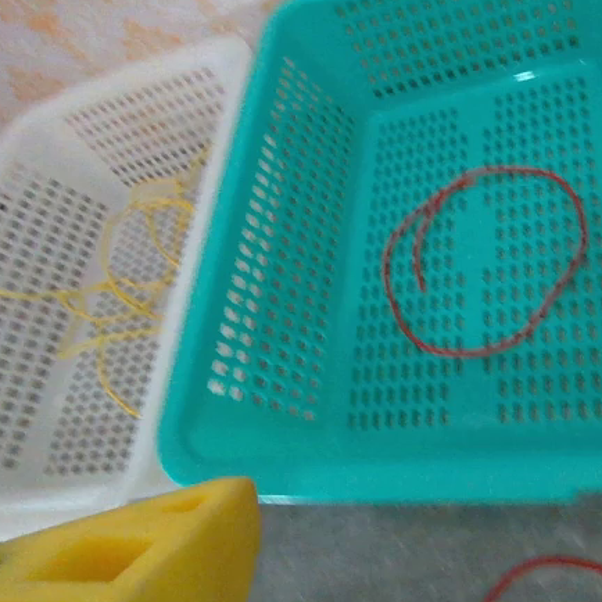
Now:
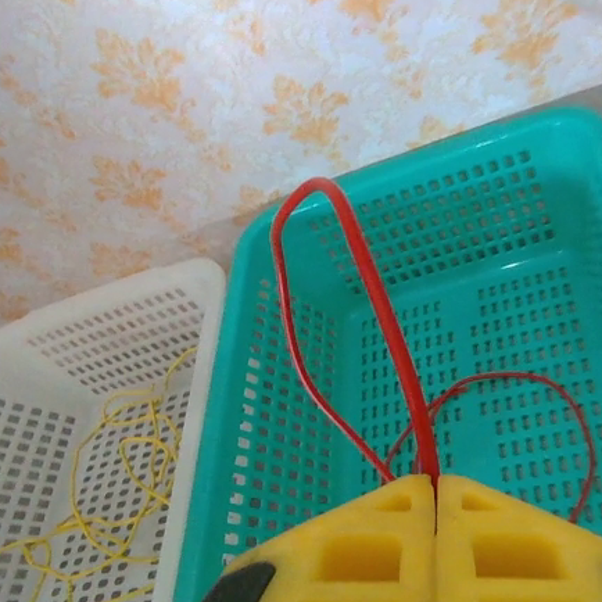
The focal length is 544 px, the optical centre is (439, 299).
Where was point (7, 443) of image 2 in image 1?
[44, 212]
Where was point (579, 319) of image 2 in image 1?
[590, 124]
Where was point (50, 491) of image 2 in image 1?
[83, 264]
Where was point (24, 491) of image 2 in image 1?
[60, 258]
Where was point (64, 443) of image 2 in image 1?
[96, 225]
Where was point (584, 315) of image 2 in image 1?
[596, 119]
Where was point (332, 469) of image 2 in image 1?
[339, 245]
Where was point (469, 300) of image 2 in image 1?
[486, 106]
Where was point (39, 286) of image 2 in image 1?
[74, 68]
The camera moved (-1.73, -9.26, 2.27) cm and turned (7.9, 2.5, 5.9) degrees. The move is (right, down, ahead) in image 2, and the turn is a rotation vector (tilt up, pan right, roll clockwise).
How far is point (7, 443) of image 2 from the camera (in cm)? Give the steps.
Same point in image 1: (44, 212)
Lens distortion: small
With the camera's turn undone = (44, 212) rotated by (-7.9, -2.5, -5.9) degrees = (6, 329)
Parallax in y = 329 - 443 = -114 px
Pixels from centre = 329 - 299 = 30 px
Depth = (focal length * move down - pixels from centre * move ahead) / parallax = (544 * (-9.26) - 30 * 2.27) / (-114) = (-5037.44 - 68.1) / (-114) = -5105.54 / (-114) = 44.8 cm
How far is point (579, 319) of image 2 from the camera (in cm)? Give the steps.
Same point in image 1: (590, 124)
Lens distortion: small
With the camera's turn undone = (590, 124) rotated by (-7.9, -2.5, -5.9) degrees = (546, 192)
Parallax in y = 192 - 319 = -127 px
Pixels from centre = 192 - 299 = -107 px
Depth = (focal length * move down - pixels from centre * move ahead) / parallax = (544 * (-9.26) - (-107) * 2.27) / (-127) = (-5037.44 - (-242.89)) / (-127) = -4794.55 / (-127) = 37.8 cm
